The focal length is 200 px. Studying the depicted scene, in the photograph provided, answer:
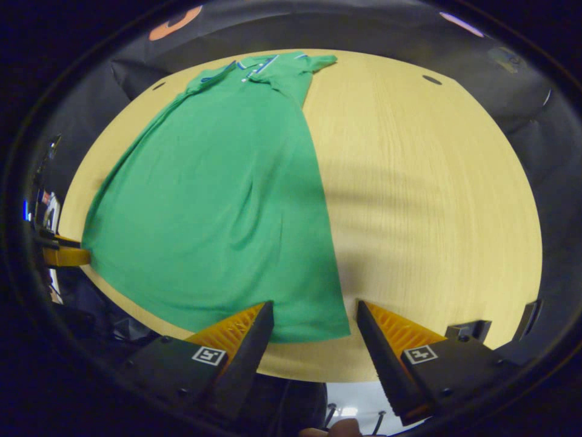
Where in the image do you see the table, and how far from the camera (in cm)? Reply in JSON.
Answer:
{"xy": [430, 206], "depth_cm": 14.7}

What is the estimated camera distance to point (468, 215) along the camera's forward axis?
5.36 inches

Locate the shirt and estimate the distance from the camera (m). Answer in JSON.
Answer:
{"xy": [213, 195], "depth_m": 0.174}

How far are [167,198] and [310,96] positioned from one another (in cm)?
23.4

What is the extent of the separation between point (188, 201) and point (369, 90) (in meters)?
0.306

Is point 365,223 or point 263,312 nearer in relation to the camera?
point 263,312

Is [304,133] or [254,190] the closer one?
[254,190]

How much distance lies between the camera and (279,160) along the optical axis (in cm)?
18.0

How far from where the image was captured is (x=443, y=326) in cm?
10.5

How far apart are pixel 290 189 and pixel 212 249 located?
0.091 m

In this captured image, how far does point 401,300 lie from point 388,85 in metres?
0.363

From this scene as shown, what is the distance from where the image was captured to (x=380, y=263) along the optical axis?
0.451 feet

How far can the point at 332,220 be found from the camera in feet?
0.509

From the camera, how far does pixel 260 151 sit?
187mm

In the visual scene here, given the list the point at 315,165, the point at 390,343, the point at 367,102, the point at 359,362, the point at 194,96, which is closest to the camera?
the point at 390,343

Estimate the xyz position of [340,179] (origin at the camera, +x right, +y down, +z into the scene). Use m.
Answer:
(0.044, -0.039, 0.167)

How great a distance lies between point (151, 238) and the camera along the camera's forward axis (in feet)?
0.544

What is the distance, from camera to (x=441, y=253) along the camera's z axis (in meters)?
0.130

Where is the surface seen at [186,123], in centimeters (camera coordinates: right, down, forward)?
(-16.0, -16.0, 22.6)
